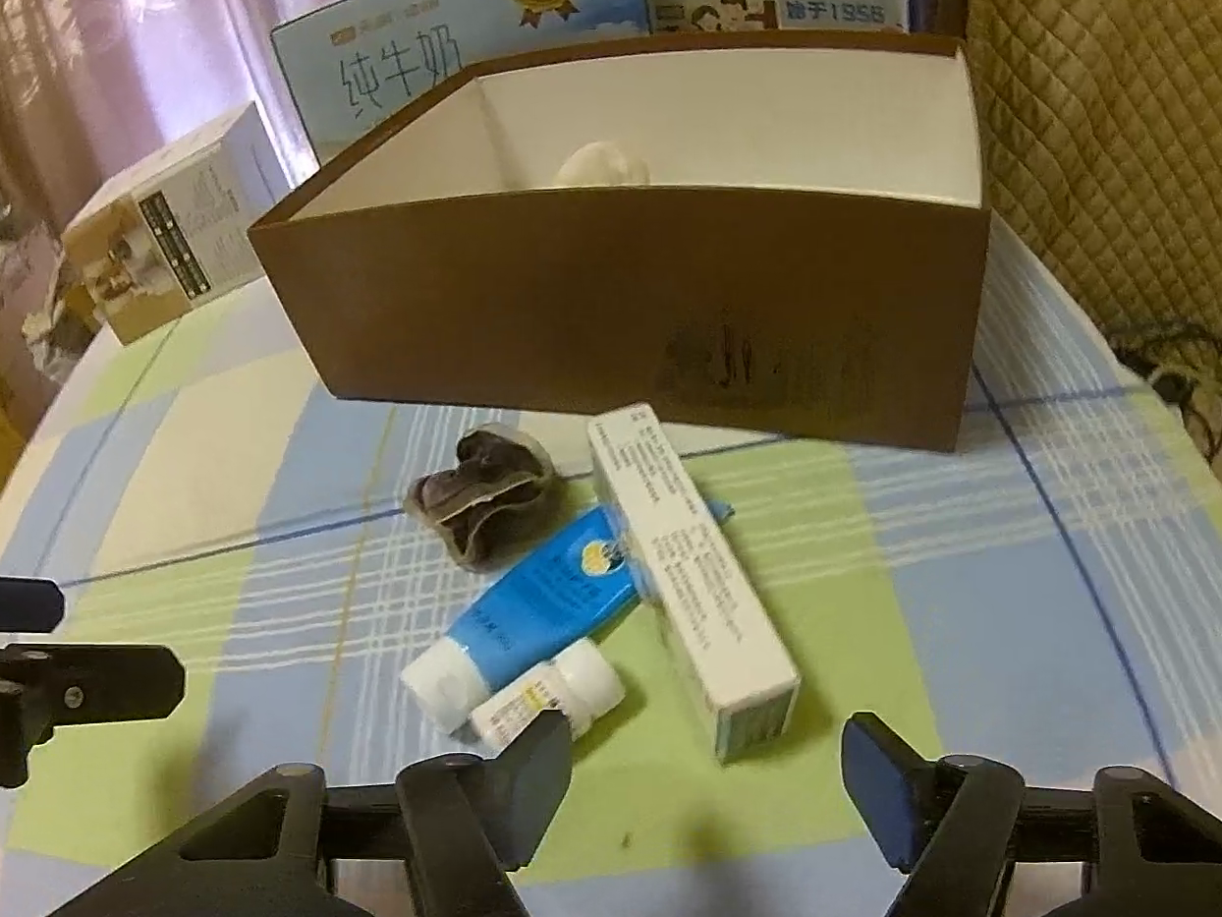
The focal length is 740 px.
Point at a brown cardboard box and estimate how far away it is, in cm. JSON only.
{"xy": [792, 277], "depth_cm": 25.5}
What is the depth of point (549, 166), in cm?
49.5
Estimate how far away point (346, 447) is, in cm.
36.1
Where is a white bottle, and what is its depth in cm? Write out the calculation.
Pixel: (579, 685)
Endpoints: (492, 746), (609, 665)
Size in the image = sqrt((609 - 492)^2 + (746 - 665)^2) = 142 px
Physical size: about 4.7 cm
Distance = focal length * physical size / size in the image = 740 * 4.7 / 142 = 24.5 cm
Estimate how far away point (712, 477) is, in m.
0.31
